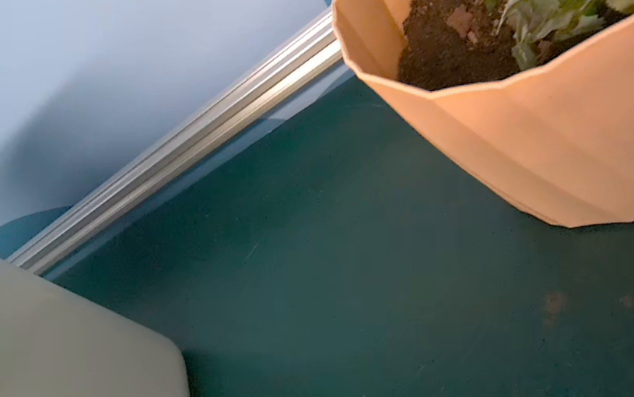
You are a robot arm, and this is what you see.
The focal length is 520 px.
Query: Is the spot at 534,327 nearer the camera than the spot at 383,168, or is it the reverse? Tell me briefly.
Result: The nearer one is the spot at 534,327.
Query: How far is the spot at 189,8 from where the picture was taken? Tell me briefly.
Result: The depth is 48.5 centimeters.
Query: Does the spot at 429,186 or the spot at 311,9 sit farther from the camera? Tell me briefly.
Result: The farther one is the spot at 311,9.
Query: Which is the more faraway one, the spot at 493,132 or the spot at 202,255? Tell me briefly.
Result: The spot at 202,255, it's more distant.
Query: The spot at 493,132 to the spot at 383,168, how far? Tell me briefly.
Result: Roughly 24.2 centimeters.
